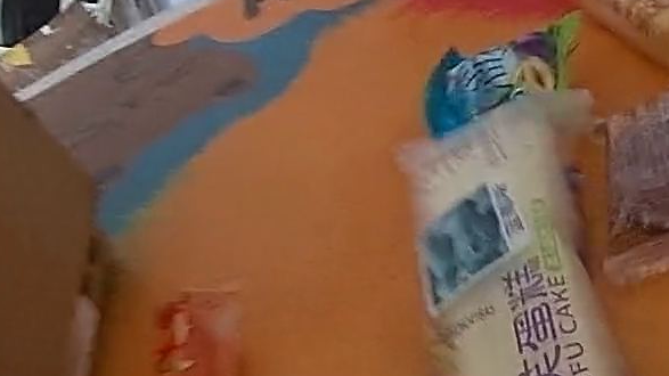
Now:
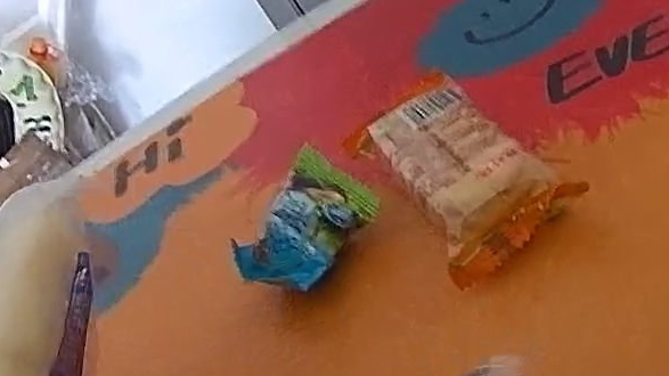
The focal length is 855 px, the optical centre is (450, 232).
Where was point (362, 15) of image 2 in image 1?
out of view
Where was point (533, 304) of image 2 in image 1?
out of view
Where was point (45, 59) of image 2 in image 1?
out of view
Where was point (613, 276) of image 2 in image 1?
out of view
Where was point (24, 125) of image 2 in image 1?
out of view
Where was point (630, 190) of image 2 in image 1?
out of view
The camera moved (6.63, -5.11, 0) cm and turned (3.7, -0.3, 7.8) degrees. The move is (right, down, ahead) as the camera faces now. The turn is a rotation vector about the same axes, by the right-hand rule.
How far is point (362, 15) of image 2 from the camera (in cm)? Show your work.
Match in image 1: out of view, so can't triangulate
Depth ≈ 46.7 cm
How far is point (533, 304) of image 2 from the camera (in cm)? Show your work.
Match in image 1: out of view, so can't triangulate
Depth ≈ 25.6 cm
